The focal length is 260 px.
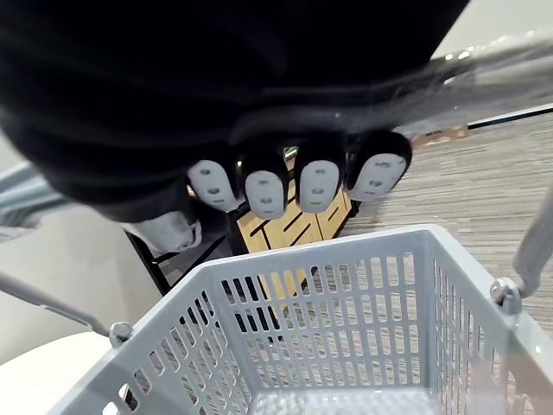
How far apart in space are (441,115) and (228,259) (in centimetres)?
26.5

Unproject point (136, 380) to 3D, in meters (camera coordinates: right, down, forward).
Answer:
(-0.098, 0.121, 0.192)

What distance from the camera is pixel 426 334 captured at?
272 mm

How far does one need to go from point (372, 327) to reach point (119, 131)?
12.23 inches

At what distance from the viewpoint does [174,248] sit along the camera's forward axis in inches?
3.82

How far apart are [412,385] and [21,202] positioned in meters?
0.378

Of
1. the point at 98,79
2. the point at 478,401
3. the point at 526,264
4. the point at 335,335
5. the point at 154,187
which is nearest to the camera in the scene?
the point at 98,79

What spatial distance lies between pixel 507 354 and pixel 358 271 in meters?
0.166

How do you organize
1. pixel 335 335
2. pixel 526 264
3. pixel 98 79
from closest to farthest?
1. pixel 98 79
2. pixel 526 264
3. pixel 335 335

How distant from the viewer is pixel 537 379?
0.299 feet

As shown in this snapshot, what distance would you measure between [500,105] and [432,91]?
0.017 m

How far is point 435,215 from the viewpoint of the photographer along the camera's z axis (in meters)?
1.802

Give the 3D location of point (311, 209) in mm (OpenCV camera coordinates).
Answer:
(16, -3, 97)

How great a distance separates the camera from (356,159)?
7.9cm

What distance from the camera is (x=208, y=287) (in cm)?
30.2

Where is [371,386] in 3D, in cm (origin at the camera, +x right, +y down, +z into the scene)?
(12.2, 20.2, 31.0)

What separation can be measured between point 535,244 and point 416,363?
264 millimetres

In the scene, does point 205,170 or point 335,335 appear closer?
point 205,170

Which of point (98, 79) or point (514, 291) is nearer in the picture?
point (98, 79)

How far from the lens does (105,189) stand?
2.63 inches

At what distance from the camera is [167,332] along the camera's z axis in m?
0.232

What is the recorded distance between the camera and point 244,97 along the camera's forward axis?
0.063 m

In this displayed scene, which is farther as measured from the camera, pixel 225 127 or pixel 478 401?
pixel 478 401
